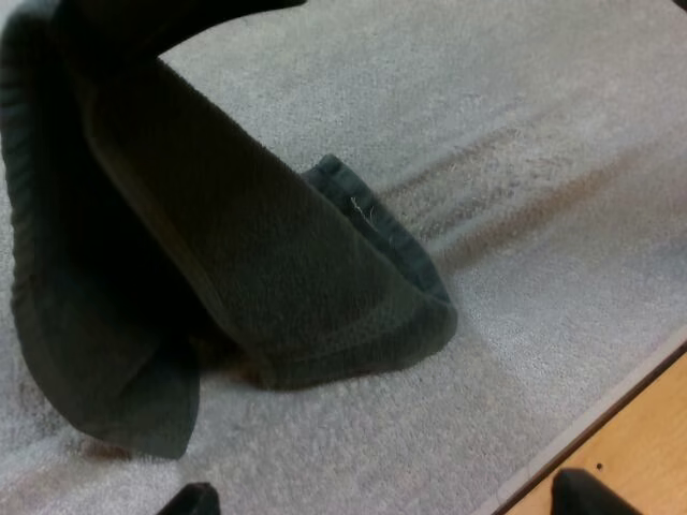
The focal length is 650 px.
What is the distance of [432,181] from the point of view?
1.575ft

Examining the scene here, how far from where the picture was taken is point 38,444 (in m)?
0.350

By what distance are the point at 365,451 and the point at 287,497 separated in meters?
0.050

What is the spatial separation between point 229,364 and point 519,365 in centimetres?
18.1

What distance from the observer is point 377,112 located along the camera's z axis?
0.507m

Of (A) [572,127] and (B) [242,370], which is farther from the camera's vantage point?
(A) [572,127]

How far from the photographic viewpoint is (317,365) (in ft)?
1.245

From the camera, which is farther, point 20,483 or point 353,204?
point 353,204

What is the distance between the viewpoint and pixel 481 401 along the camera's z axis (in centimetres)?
40.0

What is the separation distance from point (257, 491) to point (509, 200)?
10.63 inches

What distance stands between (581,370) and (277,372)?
19.4 cm

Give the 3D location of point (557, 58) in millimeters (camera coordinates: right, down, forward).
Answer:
(172, -182, 569)

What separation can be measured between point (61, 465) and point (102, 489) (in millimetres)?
26

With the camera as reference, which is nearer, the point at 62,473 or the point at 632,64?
the point at 62,473

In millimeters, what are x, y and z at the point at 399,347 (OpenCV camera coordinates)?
(25, 48, 397)

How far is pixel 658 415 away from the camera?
1.357 ft

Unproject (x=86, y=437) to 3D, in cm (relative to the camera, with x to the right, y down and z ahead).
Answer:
(-14.7, 9.1, 35.6)

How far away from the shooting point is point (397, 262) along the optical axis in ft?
1.432

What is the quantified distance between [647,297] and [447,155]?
17.5 cm

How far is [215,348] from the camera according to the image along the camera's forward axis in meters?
0.391

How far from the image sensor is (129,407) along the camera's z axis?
35.1cm
